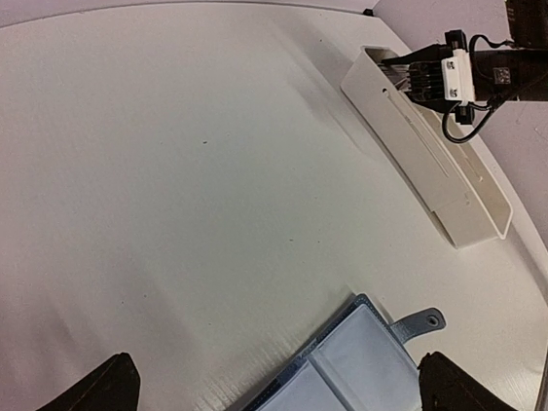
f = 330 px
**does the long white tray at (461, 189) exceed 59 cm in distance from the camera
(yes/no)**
no

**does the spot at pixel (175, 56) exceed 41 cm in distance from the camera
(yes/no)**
no

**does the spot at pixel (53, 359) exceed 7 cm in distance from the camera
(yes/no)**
yes

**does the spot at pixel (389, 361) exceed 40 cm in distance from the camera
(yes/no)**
no

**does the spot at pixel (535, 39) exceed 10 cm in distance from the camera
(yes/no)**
yes

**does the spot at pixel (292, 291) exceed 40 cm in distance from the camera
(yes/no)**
no

